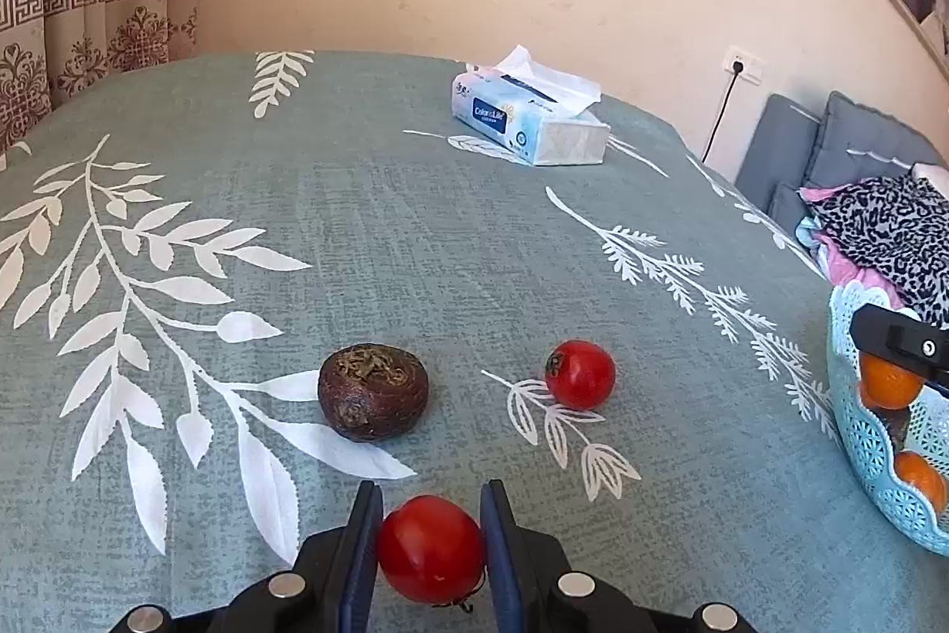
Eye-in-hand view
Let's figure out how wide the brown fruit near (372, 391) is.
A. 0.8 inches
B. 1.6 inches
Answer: B.
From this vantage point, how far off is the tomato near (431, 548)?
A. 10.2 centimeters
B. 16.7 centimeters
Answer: A.
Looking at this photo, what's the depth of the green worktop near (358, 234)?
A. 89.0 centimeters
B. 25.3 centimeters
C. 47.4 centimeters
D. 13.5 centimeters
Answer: B.
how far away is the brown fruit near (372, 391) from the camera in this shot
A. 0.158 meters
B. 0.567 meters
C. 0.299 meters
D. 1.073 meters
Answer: A.
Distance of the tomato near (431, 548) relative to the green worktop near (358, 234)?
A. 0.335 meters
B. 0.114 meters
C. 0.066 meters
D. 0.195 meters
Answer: D.
